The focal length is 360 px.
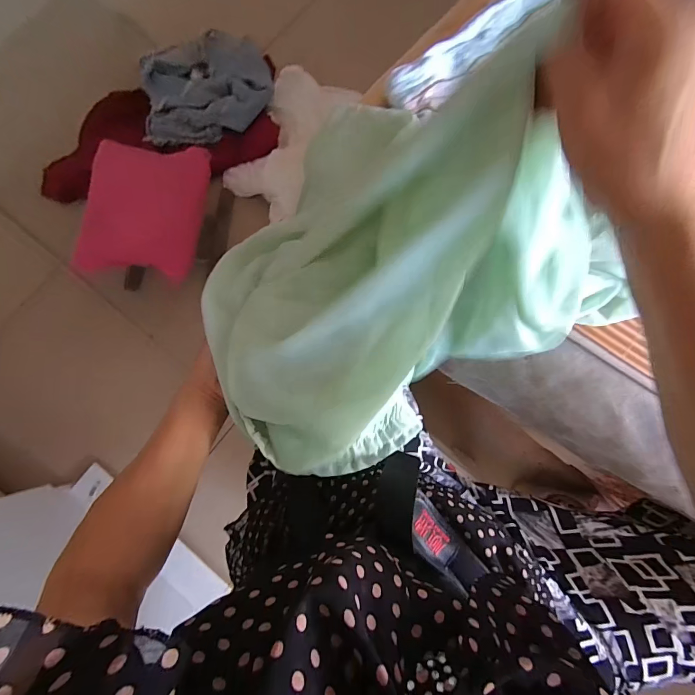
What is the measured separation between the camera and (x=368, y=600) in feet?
0.553

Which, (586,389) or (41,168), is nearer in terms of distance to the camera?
(586,389)

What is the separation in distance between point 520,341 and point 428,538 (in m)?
0.199

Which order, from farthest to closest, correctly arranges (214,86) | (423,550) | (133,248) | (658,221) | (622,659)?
(214,86) → (133,248) → (622,659) → (423,550) → (658,221)

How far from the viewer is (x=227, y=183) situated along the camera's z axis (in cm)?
91.3

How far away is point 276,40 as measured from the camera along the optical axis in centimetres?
109.5

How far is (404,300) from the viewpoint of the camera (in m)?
0.269

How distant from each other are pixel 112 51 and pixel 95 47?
1.60 inches

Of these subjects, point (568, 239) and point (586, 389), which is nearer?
point (568, 239)

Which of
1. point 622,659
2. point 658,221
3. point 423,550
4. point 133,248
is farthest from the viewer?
point 133,248

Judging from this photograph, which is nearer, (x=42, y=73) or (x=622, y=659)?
(x=622, y=659)

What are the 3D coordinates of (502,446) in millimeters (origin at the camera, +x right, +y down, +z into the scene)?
(352, 226, 818)

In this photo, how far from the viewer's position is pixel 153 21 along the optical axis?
3.578 feet

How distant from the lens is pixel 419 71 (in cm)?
36.5

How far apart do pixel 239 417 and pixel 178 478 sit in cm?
7.3

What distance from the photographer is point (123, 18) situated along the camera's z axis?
1079mm

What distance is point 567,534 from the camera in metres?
0.436

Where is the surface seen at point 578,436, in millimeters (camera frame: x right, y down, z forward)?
(271, 104, 422)

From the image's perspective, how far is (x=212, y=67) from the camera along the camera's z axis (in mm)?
898

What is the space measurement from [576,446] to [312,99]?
95.8 centimetres

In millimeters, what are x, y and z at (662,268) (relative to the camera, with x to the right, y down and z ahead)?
(152, -38, 173)

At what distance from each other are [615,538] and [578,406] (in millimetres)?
183

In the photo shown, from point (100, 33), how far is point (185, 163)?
0.715 meters
